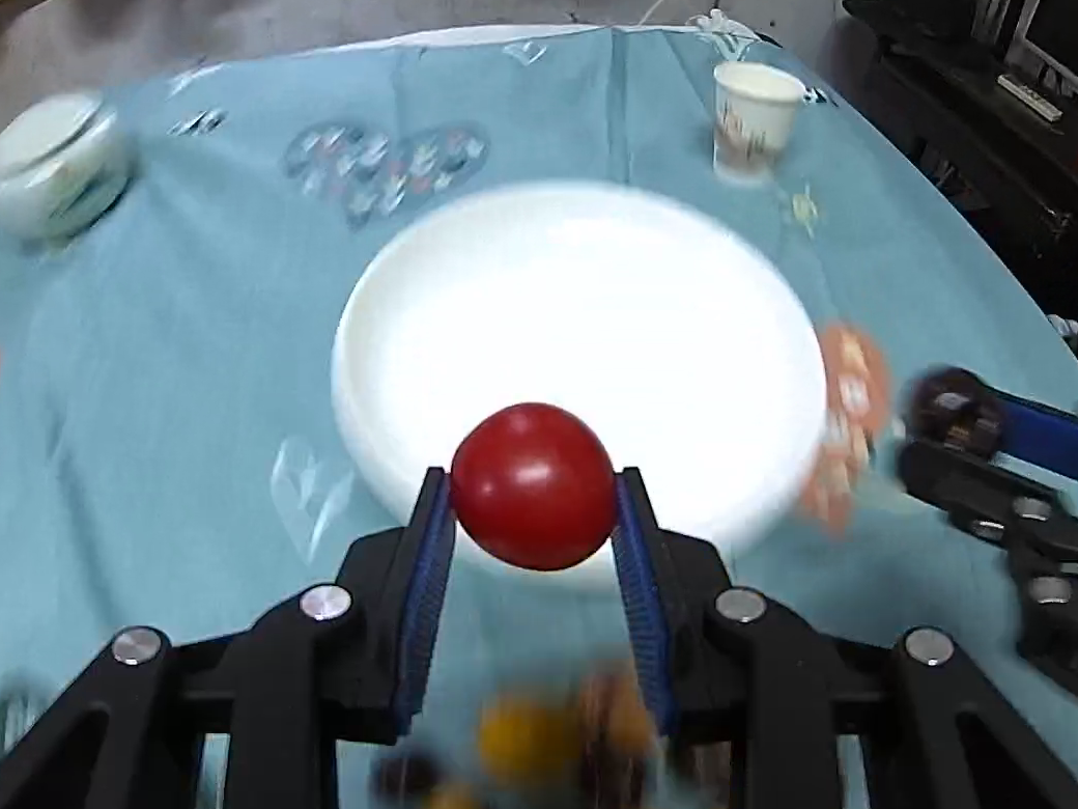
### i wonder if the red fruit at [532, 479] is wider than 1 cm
Yes.

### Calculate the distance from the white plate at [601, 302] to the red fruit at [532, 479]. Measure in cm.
27.6 cm.

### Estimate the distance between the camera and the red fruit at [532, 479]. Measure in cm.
10.7 cm.

